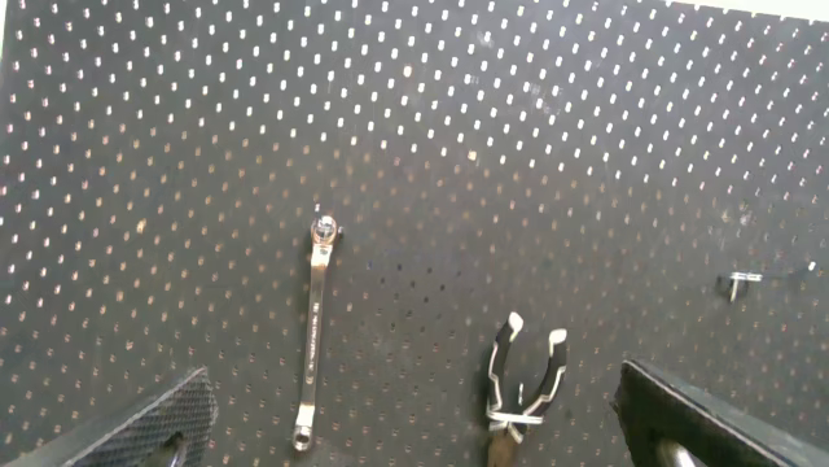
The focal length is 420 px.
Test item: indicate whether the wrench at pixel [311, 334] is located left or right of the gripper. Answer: left
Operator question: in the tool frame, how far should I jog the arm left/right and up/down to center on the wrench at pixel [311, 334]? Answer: 9.1 cm to the left, 15.5 cm down
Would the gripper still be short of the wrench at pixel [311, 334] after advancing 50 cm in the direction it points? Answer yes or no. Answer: no
